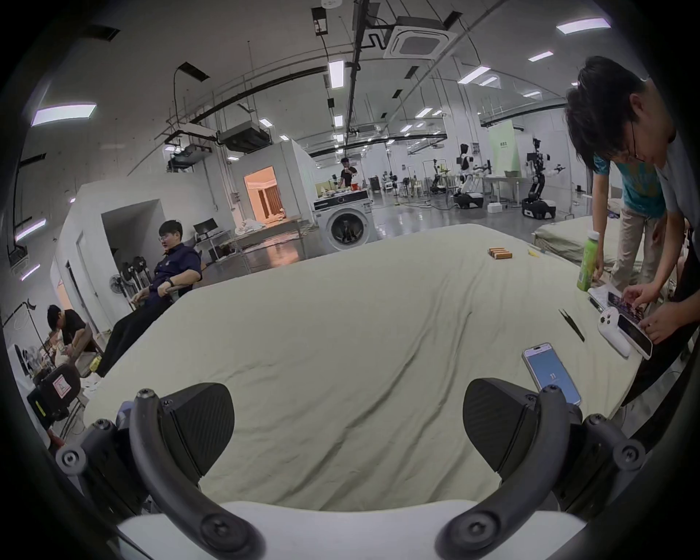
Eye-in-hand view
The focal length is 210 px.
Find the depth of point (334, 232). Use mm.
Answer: 2224
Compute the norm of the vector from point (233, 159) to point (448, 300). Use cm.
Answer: 806
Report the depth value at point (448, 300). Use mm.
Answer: 515
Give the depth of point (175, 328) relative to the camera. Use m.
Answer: 0.72
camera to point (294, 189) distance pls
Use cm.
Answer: 631
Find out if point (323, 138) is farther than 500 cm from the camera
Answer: yep
